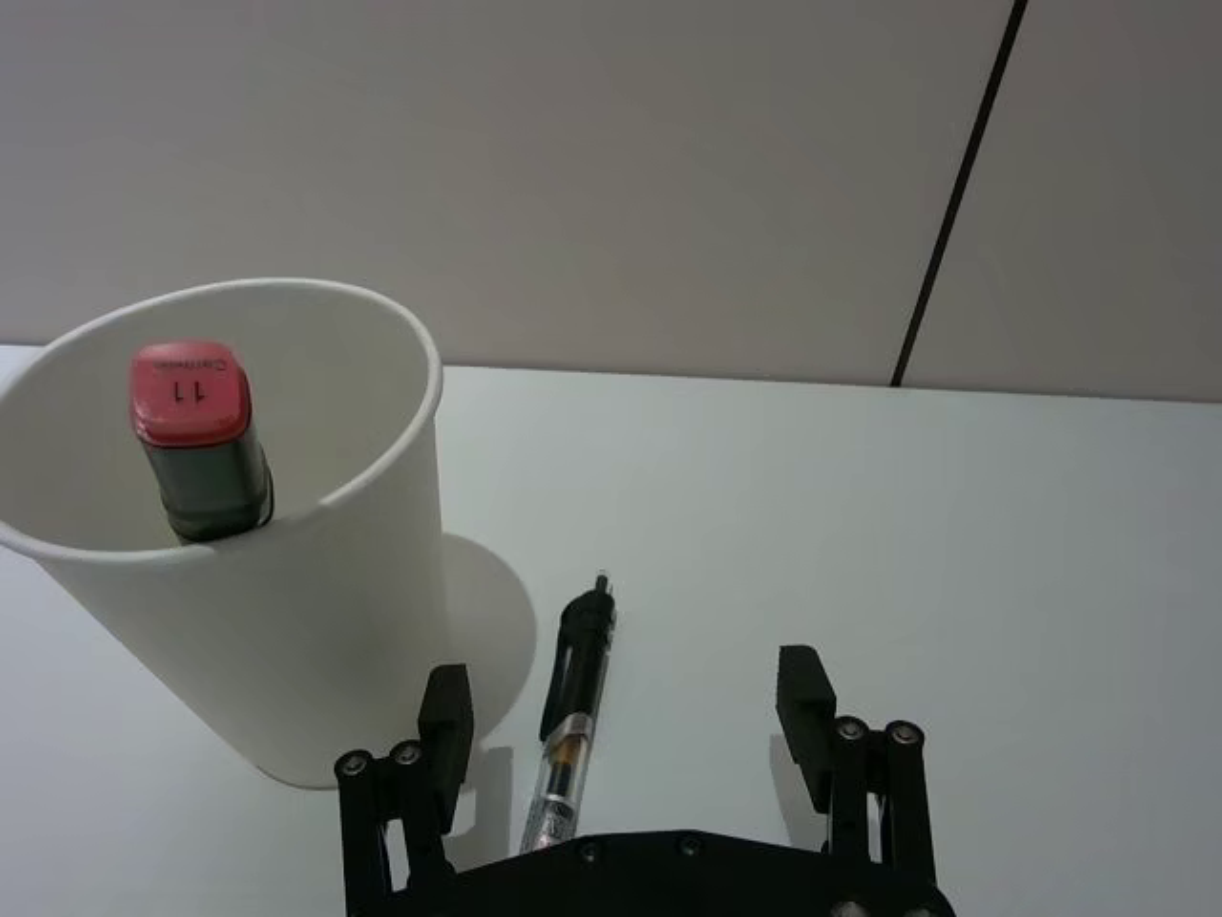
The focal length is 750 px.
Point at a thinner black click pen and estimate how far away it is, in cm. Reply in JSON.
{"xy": [568, 715], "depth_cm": 20.8}
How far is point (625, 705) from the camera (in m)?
0.22
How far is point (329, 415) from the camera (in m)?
0.20
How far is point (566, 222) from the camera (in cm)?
29.8
